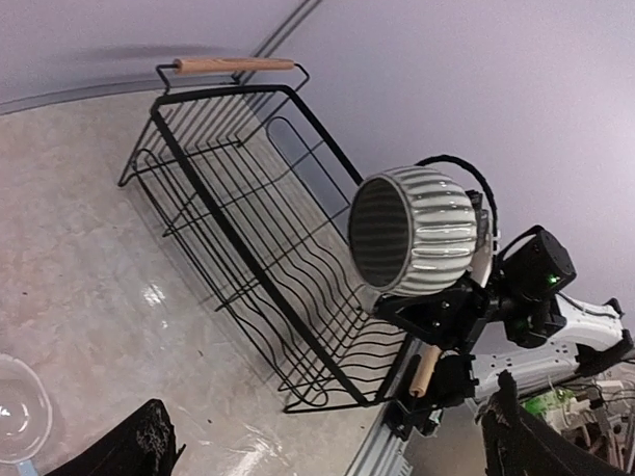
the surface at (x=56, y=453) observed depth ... 251 mm
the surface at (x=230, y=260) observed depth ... 535 mm
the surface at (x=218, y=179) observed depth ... 599 mm
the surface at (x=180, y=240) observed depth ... 487 mm
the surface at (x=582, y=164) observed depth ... 549 mm
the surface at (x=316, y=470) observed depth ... 450 mm
